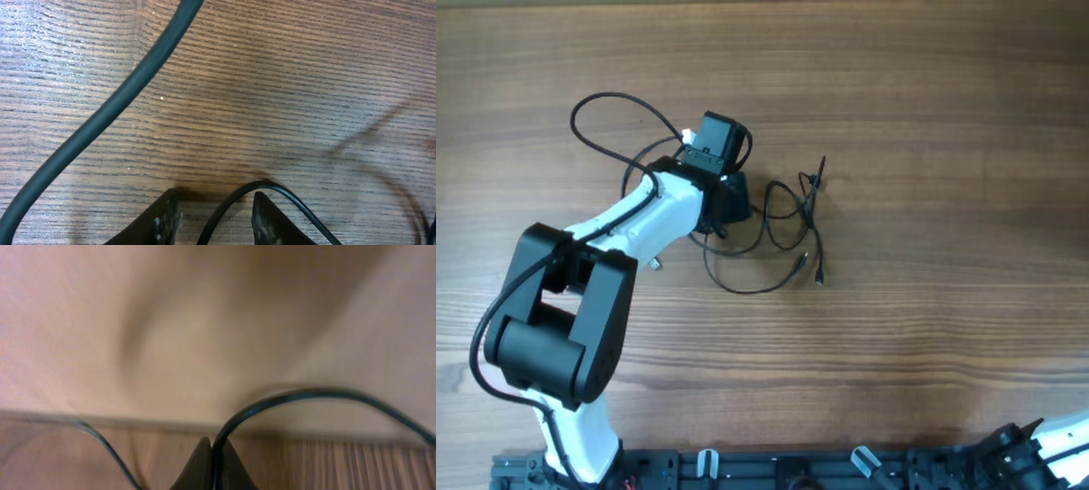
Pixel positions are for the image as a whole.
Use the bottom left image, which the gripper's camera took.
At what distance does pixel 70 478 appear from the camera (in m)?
0.183

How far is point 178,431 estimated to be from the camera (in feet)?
0.560

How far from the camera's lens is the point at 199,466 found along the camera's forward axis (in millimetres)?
67

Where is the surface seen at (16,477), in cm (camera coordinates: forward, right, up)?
(20.5, -18.7, -10.4)

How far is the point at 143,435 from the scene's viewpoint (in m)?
0.179

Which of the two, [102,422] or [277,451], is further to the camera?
[102,422]

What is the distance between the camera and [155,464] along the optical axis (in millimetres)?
162

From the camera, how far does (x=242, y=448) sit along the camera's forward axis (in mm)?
148

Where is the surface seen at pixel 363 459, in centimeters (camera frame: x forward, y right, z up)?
(12.1, 8.2, -5.1)

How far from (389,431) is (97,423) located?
0.222 metres

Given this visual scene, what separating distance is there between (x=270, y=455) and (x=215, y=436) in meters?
0.041

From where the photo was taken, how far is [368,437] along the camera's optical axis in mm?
124

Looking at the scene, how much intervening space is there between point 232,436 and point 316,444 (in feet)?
0.178

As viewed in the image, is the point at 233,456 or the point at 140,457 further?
the point at 140,457

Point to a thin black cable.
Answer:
[306,392]

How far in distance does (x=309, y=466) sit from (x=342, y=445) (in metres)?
0.023

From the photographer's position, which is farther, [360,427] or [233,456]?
[360,427]

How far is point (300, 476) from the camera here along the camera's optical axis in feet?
0.422
